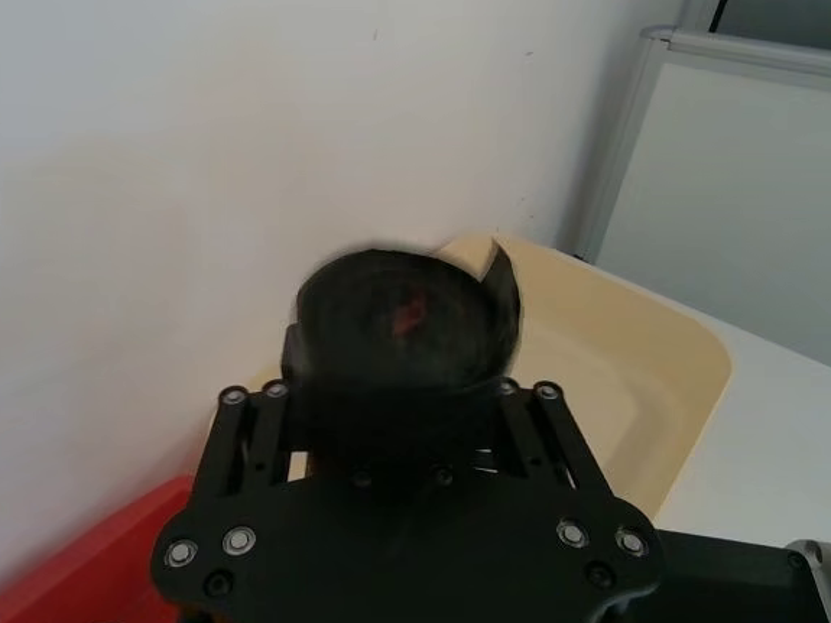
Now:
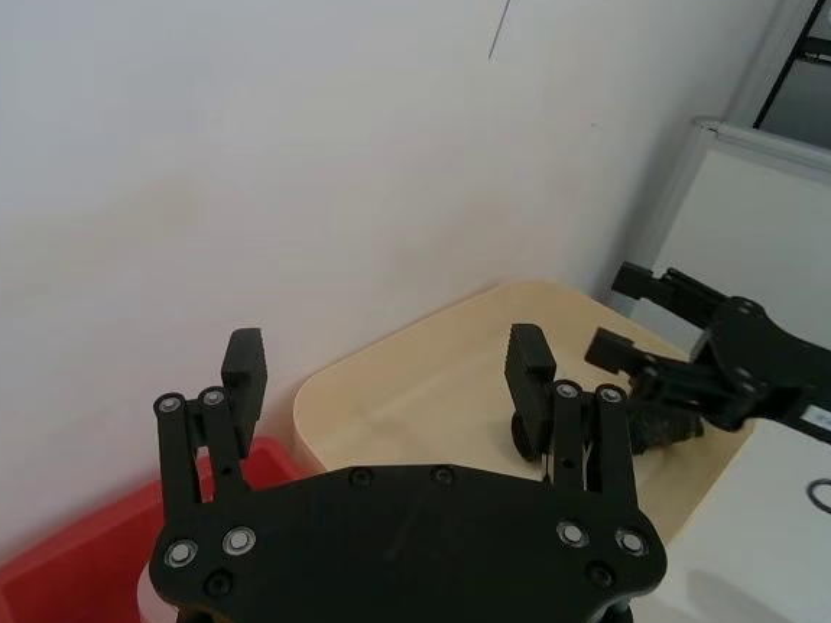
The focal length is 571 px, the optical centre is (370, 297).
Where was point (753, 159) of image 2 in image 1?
[711, 67]
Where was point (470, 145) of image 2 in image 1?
[382, 94]
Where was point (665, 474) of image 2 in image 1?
[645, 431]
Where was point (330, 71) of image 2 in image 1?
[165, 26]
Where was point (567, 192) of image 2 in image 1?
[511, 131]
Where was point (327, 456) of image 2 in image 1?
hidden
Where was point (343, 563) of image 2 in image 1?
on the gripper
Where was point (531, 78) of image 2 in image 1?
[444, 5]
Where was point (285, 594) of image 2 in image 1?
on the gripper
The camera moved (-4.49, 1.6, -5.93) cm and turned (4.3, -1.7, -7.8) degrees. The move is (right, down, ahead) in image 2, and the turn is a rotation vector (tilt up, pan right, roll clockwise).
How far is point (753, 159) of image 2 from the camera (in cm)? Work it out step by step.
In image 1: (711, 67)
Lens distortion: small
With the camera's turn undone = (711, 67) rotated by (-4.3, 1.7, 7.8) degrees = (751, 160)
Parallax in x = 751 - 753 = -2 px, too small to triangulate
Depth ≈ 83.3 cm
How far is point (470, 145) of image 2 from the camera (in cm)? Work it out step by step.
In image 1: (382, 94)
Lens distortion: small
With the camera's turn undone = (382, 94) rotated by (-4.3, 1.7, 7.8) degrees = (422, 145)
Parallax in x = 422 - 470 = -48 px
Pixels from centre = 422 - 370 = 52 px
Depth = (focal length * move right - pixels from centre * move ahead) / parallax = (571 * (-4.49) - 52 * (-5.93)) / (-48) = (-2563.79 - (-308.36)) / (-48) = -2255.43 / (-48) = 47.0 cm
